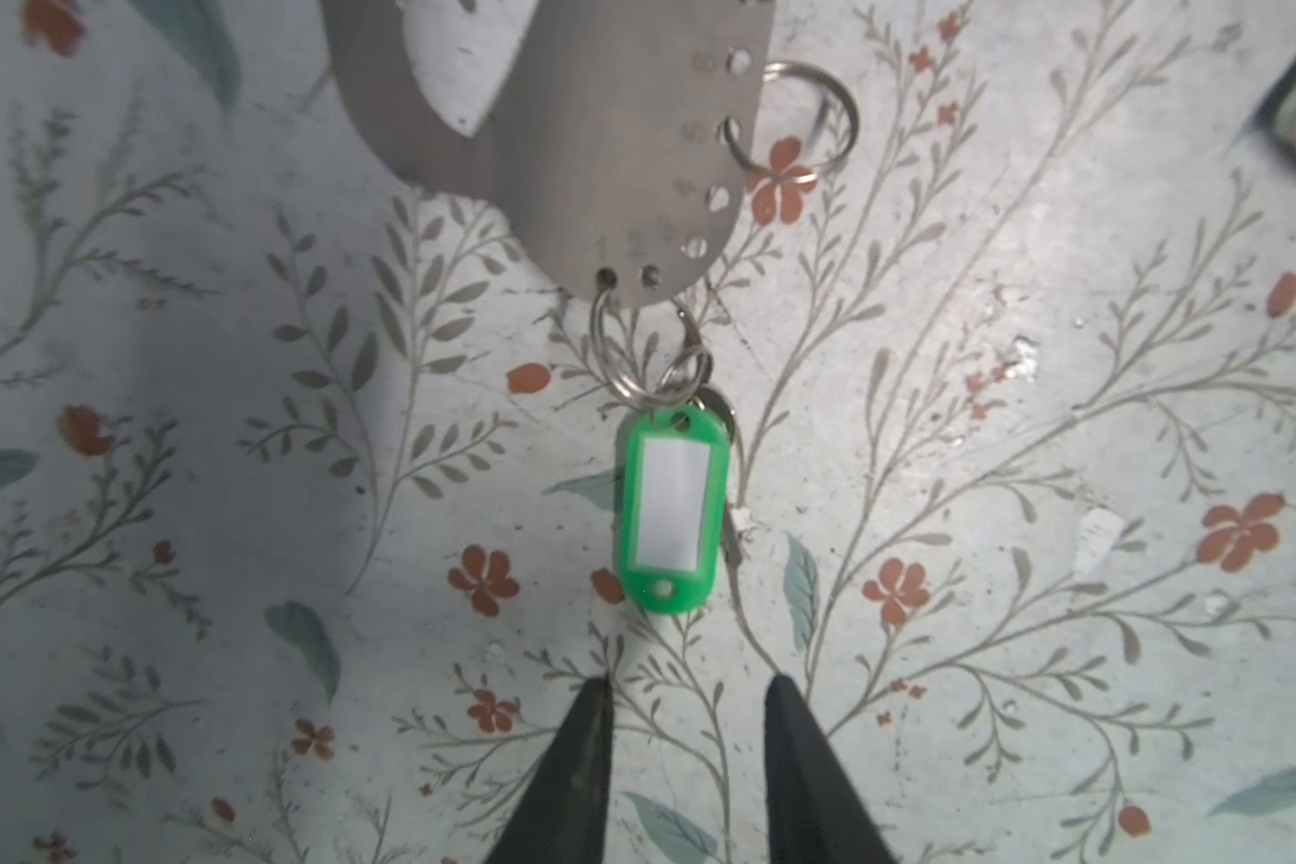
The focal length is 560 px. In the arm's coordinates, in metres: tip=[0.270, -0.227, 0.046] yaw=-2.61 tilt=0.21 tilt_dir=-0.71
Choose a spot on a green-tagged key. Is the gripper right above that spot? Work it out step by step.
Green-tagged key: at (669, 513)
Spot straight below the gripper: (689, 589)
Gap right in the picture: about -0.005 m
Gap up in the picture: about 0.017 m
Picture right, in the arm's axes = (cos(yaw), sin(yaw)) = (cos(-2.61), sin(-2.61)) = (-0.862, -0.507)
Picture up, in the arm's axes = (-sin(yaw), cos(yaw)) = (0.507, -0.862)
Move = gap right * picture right + gap up * picture up = -0.005 * (-0.862, -0.507) + 0.017 * (0.507, -0.862) = (0.013, -0.012) m
Target = tip + move = (0.270, -0.227) + (0.013, -0.012) = (0.283, -0.239) m
Distance to move = sqrt(0.013^2 + (-0.012)^2) = 0.018 m
Lined up (within 0.02 m)? 0.018 < 0.02, so yes
